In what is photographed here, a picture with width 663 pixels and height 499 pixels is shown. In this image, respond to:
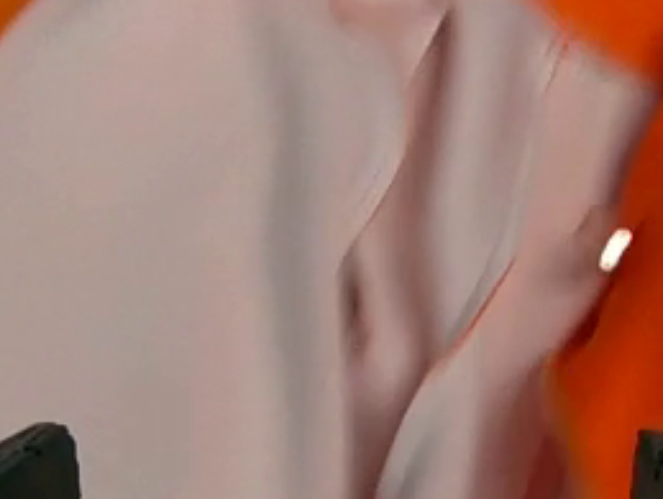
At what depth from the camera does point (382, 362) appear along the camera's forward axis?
0.40m

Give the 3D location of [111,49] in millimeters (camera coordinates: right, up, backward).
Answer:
(-82, 74, -388)

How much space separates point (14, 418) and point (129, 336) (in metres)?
0.05

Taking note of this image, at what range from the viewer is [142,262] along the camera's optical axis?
1.235 ft

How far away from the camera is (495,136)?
441 mm

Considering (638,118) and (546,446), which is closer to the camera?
(546,446)

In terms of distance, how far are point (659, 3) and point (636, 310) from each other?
163mm

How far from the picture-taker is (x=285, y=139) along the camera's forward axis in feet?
1.33

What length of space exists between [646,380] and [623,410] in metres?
0.02

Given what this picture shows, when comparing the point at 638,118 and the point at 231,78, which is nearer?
the point at 231,78

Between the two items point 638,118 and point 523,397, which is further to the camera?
point 638,118

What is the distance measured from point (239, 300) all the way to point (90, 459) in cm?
8.0

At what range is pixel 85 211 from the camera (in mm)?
373

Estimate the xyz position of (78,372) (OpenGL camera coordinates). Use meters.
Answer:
(-0.090, -0.044, -0.361)

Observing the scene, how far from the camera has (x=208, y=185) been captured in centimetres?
39.1

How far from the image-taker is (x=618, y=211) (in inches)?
17.44

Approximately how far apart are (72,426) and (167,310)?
0.05m

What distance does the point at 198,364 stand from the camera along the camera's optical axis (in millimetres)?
377

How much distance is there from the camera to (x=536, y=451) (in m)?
0.40

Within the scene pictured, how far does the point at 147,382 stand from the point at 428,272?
4.78 inches

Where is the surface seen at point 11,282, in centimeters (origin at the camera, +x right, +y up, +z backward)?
(-11.2, -1.2, -35.9)
